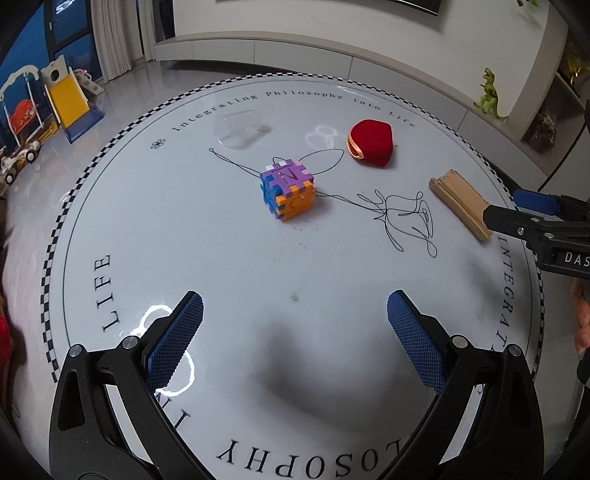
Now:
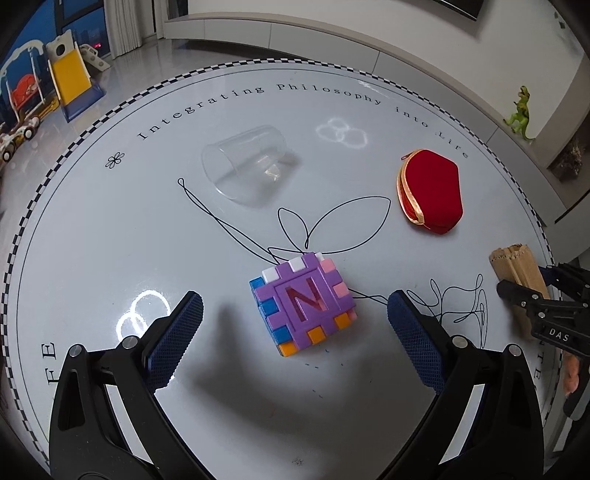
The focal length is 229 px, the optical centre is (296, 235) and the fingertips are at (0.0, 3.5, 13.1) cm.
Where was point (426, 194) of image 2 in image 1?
[365, 142]
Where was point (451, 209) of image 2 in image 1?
[382, 147]
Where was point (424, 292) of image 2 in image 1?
[370, 196]
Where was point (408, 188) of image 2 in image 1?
[352, 140]
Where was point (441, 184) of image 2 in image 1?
[376, 135]
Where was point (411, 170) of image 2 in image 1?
[355, 130]
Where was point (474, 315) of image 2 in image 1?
[417, 214]
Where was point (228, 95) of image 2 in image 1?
[233, 102]
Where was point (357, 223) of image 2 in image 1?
[320, 162]
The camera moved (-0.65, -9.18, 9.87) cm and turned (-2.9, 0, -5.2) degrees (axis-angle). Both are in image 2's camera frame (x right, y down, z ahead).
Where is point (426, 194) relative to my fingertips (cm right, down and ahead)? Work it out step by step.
In image 1: (365, 142)
Lens distortion: too large to triangulate
Estimated depth ~ 15.8 cm
Right of the camera ~ 10.2 cm
Down from the camera ~ -3.3 cm
From the fingertips = (right, down, depth) - fingertips = (10.2, -3.3, 15.8) - (0.0, 3.5, 13.1) = (10.2, -6.8, 2.7) cm
Between the fingers? no
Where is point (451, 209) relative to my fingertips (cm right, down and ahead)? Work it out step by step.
In image 1: (382, 147)
Lens distortion: too large to triangulate
Estimated depth ~ 15.0 cm
Right of the camera ~ 12.2 cm
Down from the camera ~ -2.1 cm
From the fingertips = (right, down, depth) - fingertips = (12.2, -2.1, 15.0) - (0.0, 3.5, 13.1) = (12.2, -5.6, 1.9) cm
Between the fingers? no
